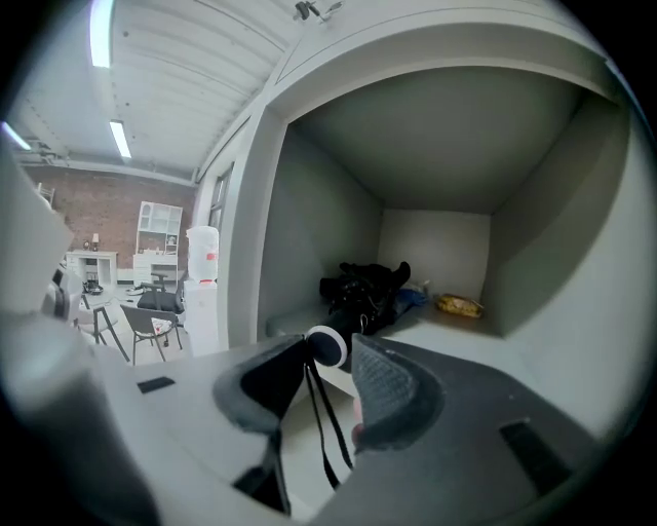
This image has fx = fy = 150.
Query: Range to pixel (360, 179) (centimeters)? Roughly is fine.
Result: 28 cm
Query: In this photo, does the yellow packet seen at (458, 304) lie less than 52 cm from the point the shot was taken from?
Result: yes
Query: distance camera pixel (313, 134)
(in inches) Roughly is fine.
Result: 6 in
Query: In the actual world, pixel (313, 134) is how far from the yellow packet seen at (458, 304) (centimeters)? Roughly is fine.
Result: 39 cm
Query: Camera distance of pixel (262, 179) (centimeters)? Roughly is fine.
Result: 11 cm
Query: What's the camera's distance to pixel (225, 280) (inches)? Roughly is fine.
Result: 4 in
